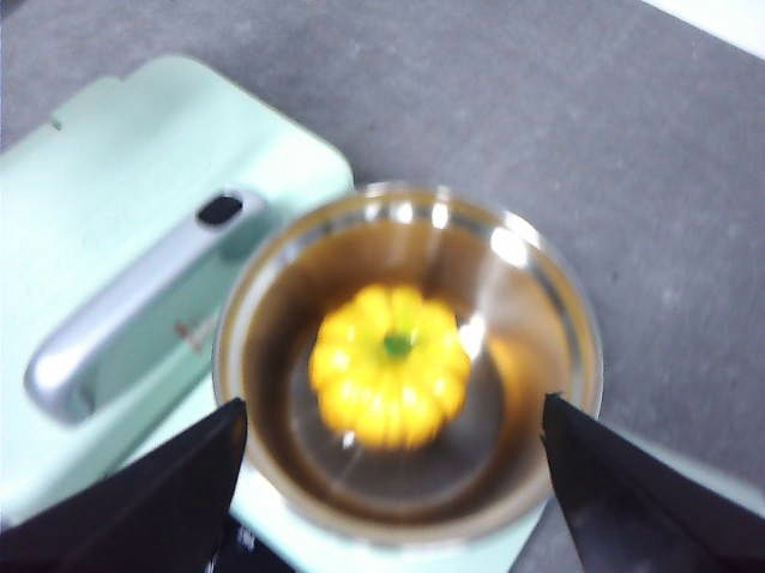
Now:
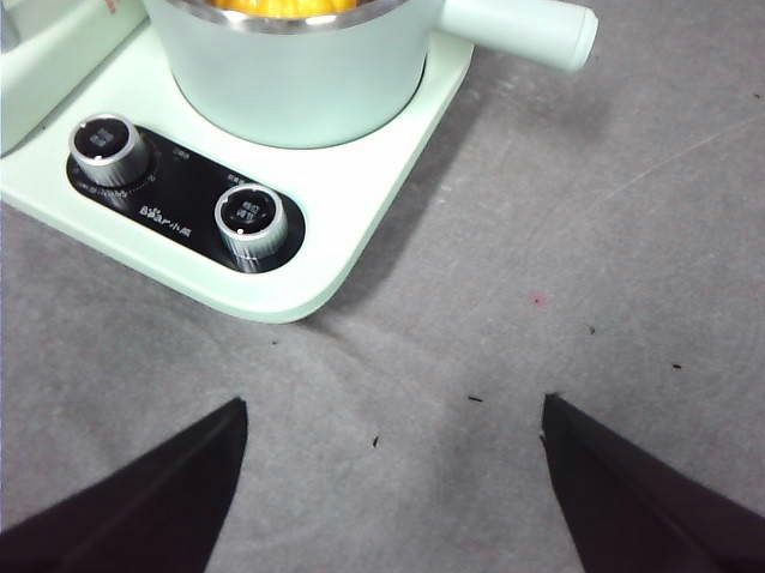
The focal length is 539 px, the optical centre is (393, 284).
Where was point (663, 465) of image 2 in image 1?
on the gripper
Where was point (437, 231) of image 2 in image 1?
out of view
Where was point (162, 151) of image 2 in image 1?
[225, 539]
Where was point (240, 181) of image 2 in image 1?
out of view
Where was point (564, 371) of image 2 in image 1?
out of view
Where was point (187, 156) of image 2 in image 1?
[251, 549]
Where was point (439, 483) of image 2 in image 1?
out of view
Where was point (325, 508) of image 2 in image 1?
out of view
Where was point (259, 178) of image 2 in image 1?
out of view
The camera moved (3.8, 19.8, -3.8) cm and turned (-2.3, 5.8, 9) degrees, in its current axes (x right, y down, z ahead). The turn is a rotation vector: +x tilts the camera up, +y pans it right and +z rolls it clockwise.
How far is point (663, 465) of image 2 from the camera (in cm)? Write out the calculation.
Same point in image 1: it moves with the camera, so can't triangulate
Depth ≈ 9.0 cm
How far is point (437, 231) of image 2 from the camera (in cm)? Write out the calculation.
Same point in image 1: out of view, so can't triangulate
Depth ≈ 35.4 cm
